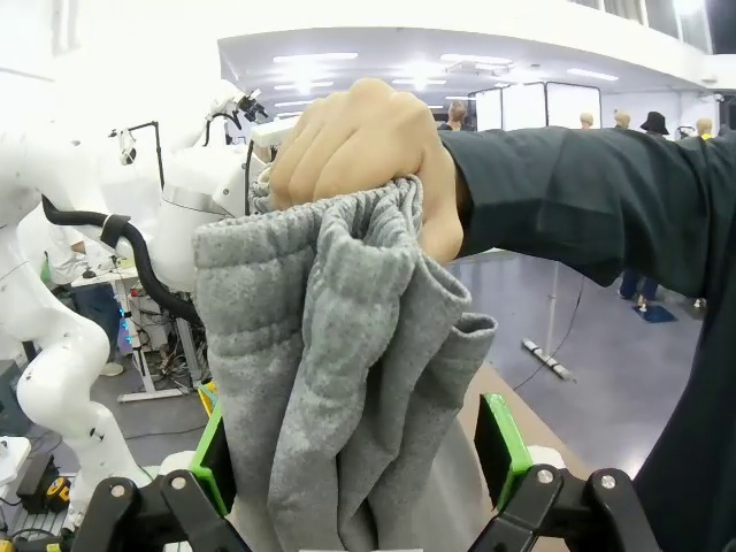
What distance is the point at 582,445 from the camera at?
(A) 1.69 meters
(B) 0.95 meters
Answer: (A) 1.69 meters
whats closer to the camera the point at 199,83 or the point at 704,285
(A) the point at 704,285
(B) the point at 199,83
Answer: (A) the point at 704,285
Estimate how far from the lens the point at 628,75 is.
(A) 6.32 meters
(B) 4.31 meters
(C) 9.26 meters
(D) 2.95 meters
Answer: (B) 4.31 meters
